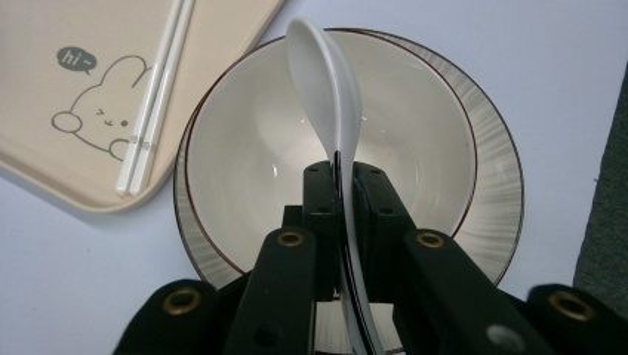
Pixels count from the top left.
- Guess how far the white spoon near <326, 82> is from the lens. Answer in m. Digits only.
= 0.118
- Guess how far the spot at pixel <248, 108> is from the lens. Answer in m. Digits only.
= 0.156
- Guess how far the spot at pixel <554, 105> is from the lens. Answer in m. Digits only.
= 0.219
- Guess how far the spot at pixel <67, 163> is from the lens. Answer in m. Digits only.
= 0.203
